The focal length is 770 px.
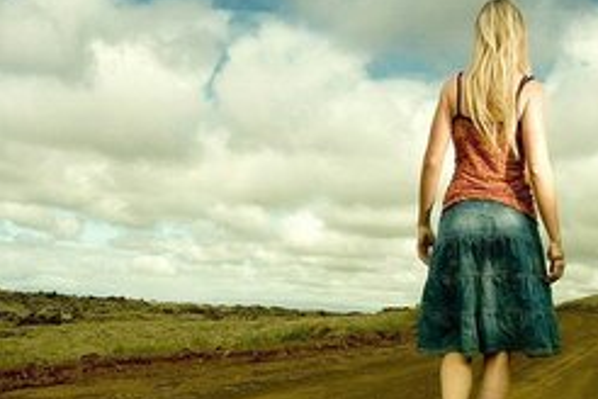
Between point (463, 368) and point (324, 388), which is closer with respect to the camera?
point (463, 368)

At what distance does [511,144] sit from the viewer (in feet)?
14.8

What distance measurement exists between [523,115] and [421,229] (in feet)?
3.05

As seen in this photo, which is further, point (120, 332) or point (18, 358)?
point (120, 332)

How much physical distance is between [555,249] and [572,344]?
25.0 m

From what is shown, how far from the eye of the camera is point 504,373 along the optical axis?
462 cm

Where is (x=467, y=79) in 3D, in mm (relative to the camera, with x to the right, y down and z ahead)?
(1049, -741, 4656)

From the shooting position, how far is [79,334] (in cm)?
3465

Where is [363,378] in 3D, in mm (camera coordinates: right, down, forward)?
(1173, 3136, 13518)

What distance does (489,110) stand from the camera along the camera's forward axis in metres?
4.54

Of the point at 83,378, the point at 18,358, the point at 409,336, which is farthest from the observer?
the point at 409,336

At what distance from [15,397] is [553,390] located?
790 centimetres

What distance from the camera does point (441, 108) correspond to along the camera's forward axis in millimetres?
4750

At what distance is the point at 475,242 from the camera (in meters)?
4.43

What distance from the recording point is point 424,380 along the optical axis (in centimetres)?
1307

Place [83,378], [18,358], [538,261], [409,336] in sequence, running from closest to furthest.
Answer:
1. [538,261]
2. [83,378]
3. [18,358]
4. [409,336]

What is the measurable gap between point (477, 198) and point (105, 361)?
15.5m

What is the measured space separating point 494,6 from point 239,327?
107 ft

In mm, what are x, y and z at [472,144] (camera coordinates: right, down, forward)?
(1064, -331, 4586)

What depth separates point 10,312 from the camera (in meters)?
67.9

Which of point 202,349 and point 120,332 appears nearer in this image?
point 202,349

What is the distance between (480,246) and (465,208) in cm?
26

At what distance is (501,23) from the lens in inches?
186
